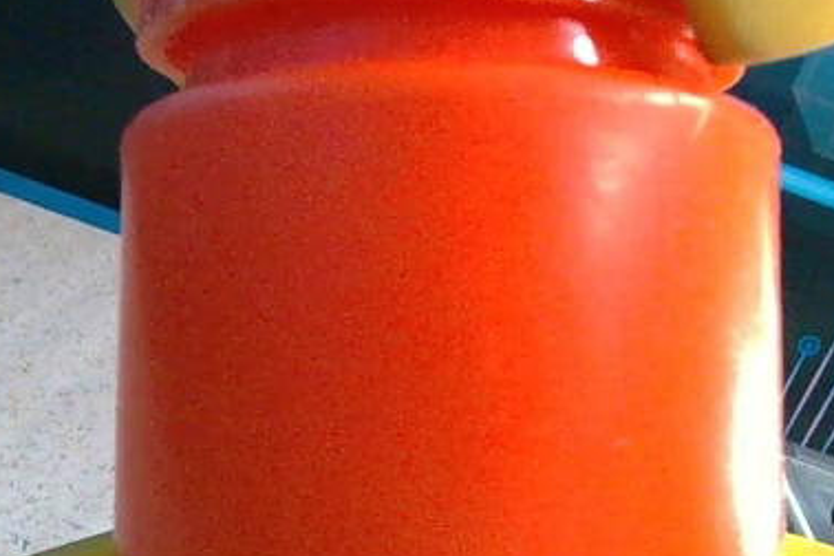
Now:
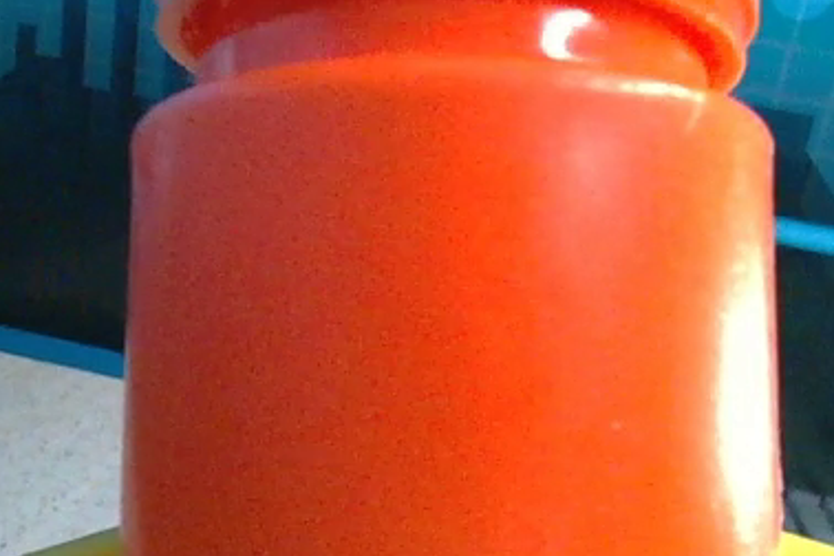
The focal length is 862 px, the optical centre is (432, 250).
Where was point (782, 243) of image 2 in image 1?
hidden
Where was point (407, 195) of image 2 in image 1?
moved
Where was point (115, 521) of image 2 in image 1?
[63, 349]
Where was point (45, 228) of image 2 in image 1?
[8, 51]
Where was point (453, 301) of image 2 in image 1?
moved
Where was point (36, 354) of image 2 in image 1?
out of view
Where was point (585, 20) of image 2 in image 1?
moved
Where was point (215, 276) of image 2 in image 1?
moved
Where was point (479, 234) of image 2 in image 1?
moved
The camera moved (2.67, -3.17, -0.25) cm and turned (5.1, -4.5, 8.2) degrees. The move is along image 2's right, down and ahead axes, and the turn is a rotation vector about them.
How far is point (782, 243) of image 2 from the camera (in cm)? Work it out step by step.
Same point in image 1: hidden, so can't triangulate
Depth by eye ≈ 63.5 cm
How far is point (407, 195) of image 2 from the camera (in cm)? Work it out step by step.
Same point in image 1: it moved, so can't triangulate
Depth by eye ≈ 4.8 cm
